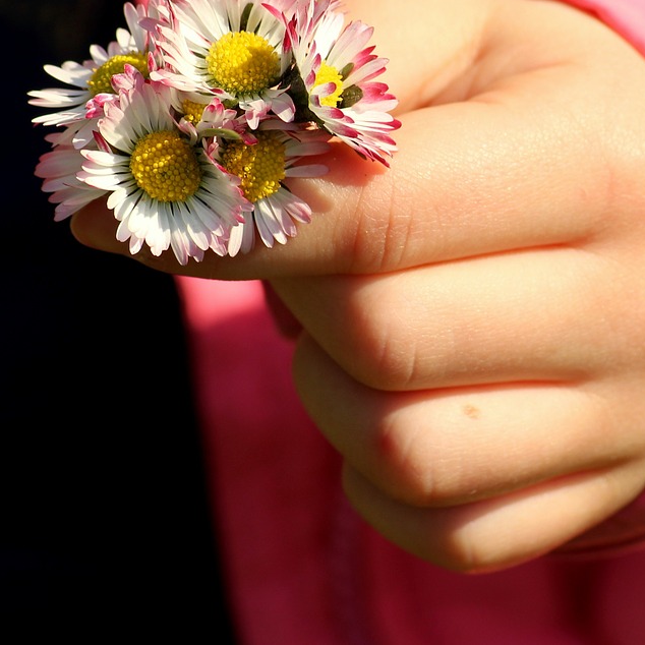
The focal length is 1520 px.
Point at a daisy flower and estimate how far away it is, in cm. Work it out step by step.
Pixel: (161, 176)
Edges: (113, 102), (217, 253)
Size in the image = sqrt((217 - 113)^2 + (253 - 102)^2) = 183 px
Real size: about 2.1 cm
Depth = focal length * real size / size in the image = 1520 * 2.1 / 183 = 17.4 cm
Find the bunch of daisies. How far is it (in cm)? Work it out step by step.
Pixel: (214, 114)
Edges: (42, 181), (373, 49)
Size in the image = sqrt((373 - 42)^2 + (181 - 49)^2) = 356 px
Real size: about 4.1 cm
Depth = focal length * real size / size in the image = 1520 * 4.1 / 356 = 17.5 cm
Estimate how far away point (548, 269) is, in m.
0.200
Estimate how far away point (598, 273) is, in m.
0.203
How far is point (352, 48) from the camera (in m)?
0.176
